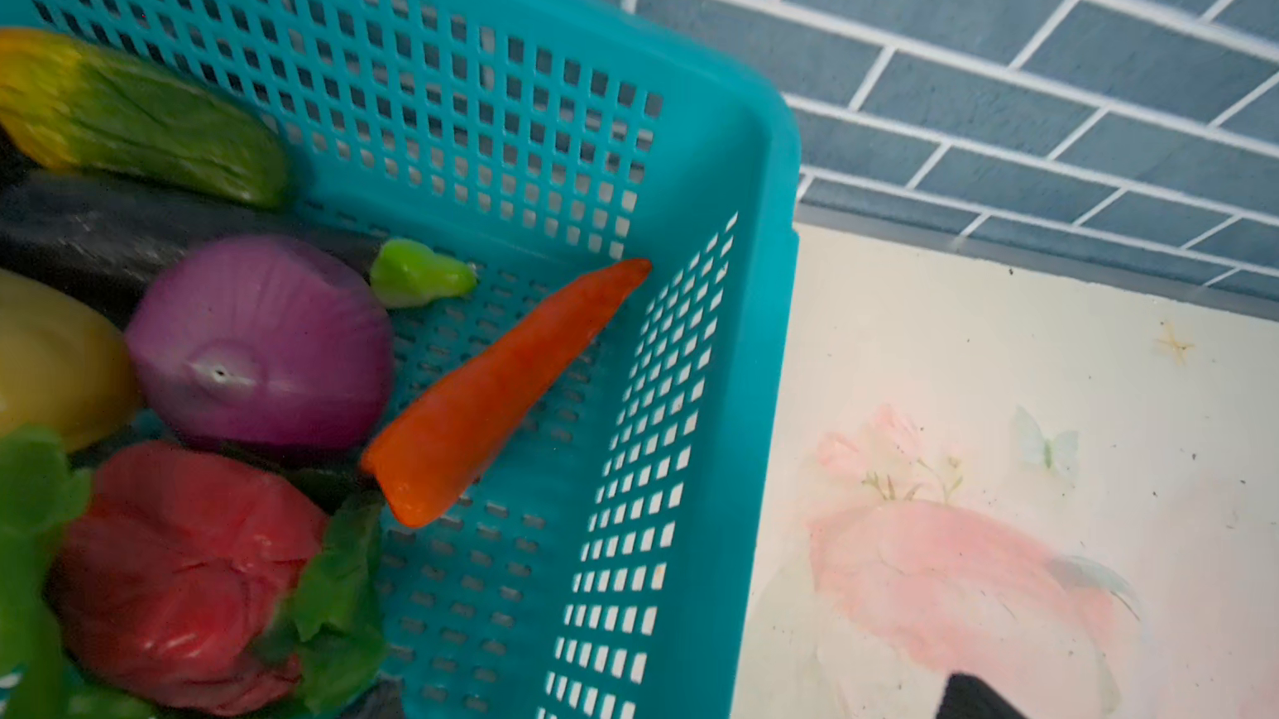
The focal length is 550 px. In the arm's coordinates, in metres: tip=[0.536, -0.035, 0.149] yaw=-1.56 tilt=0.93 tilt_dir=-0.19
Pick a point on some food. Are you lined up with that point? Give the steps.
Food: at (93, 109)
Spot straight below the gripper: (608, 690)
Gap right in the image ≈ -0.194 m
Gap up in the image ≈ 0.182 m
Image right, in the arm's axes = (cos(yaw), sin(yaw)) = (cos(-1.56), sin(-1.56)) = (0.011, -1.000)
Image up, in the arm's axes = (-sin(yaw), cos(yaw)) = (1.000, 0.011)
Move = gap right × image right + gap up × image up = -0.194 × (0.011, -1.000) + 0.182 × (1.000, 0.011) = (0.180, 0.196) m
Target = tip + move = (0.536, -0.035) + (0.180, 0.196) = (0.716, 0.161) m
Length of the move = √(0.180² + 0.196²) = 0.266 m
Lined up (within 0.02 m)? 0.266 ≥ 0.02, so no
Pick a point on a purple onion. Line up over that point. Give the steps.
Purple onion: at (258, 337)
Spot straight below the gripper: (608, 690)
Gap right in the image ≈ -0.110 m
Gap up in the image ≈ 0.091 m
Image right, in the arm's axes = (cos(yaw), sin(yaw)) = (cos(-1.56), sin(-1.56)) = (0.011, -1.000)
Image up, in the arm's axes = (-sin(yaw), cos(yaw)) = (1.000, 0.011)
Move = gap right × image right + gap up × image up = -0.110 × (0.011, -1.000) + 0.091 × (1.000, 0.011) = (0.090, 0.111) m
Target = tip + move = (0.536, -0.035) + (0.090, 0.111) = (0.626, 0.076) m
Length of the move = √(0.090² + 0.111²) = 0.143 m
Lined up before moving (within 0.02 m)? 0.143 ≥ 0.02, so no
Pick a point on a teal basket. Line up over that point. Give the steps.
Teal basket: at (501, 122)
Spot straight below the gripper: (608, 690)
Gap right in the image ≈ -0.050 m
Gap up in the image ≈ 0.194 m
Image right, in the arm's axes = (cos(yaw), sin(yaw)) = (cos(-1.56), sin(-1.56)) = (0.011, -1.000)
Image up, in the arm's axes = (-sin(yaw), cos(yaw)) = (1.000, 0.011)
Move = gap right × image right + gap up × image up = -0.050 × (0.011, -1.000) + 0.194 × (1.000, 0.011) = (0.193, 0.052) m
Target = tip + move = (0.536, -0.035) + (0.193, 0.052) = (0.729, 0.017) m
Length of the move = √(0.193² + 0.052²) = 0.200 m
Lined up before moving (within 0.02 m)? 0.200 ≥ 0.02, so no
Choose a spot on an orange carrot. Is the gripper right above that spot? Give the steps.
Orange carrot: at (446, 436)
Spot straight below the gripper: (608, 690)
Gap right in the image ≈ -0.054 m
Gap up in the image ≈ 0.074 m
Image right, in the arm's axes = (cos(yaw), sin(yaw)) = (cos(-1.56), sin(-1.56)) = (0.011, -1.000)
Image up, in the arm's axes = (-sin(yaw), cos(yaw)) = (1.000, 0.011)
Move = gap right × image right + gap up × image up = -0.054 × (0.011, -1.000) + 0.074 × (1.000, 0.011) = (0.073, 0.055) m
Target = tip + move = (0.536, -0.035) + (0.073, 0.055) = (0.609, 0.020) m
Length of the move = √(0.073² + 0.055²) = 0.091 m
Lined up (within 0.02 m)? 0.091 ≥ 0.02, so no
